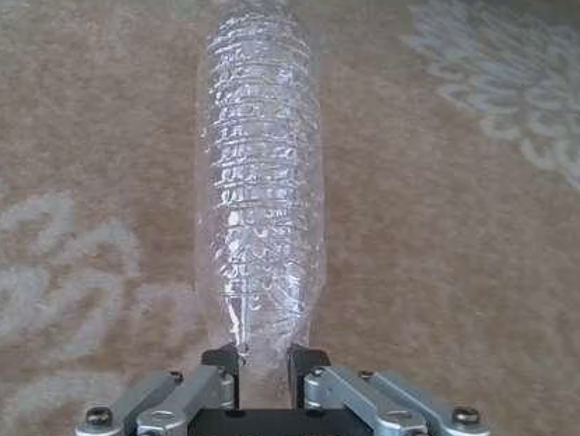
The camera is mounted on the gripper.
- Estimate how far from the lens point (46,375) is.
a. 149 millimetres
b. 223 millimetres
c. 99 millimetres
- b.
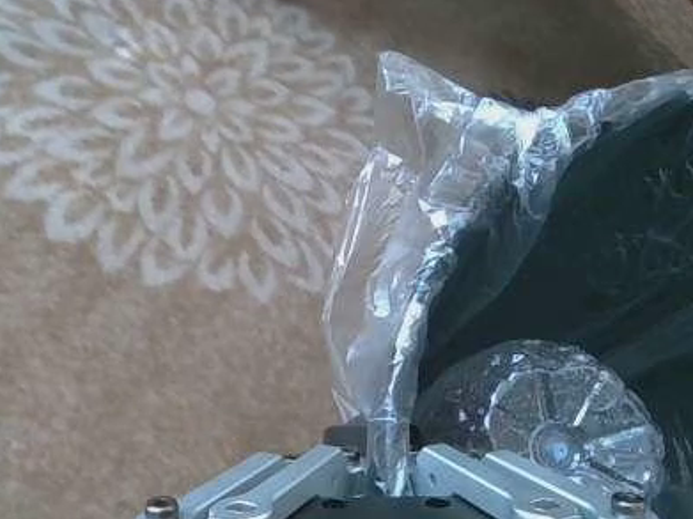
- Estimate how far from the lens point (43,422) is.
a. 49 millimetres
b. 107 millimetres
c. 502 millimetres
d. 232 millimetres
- c.
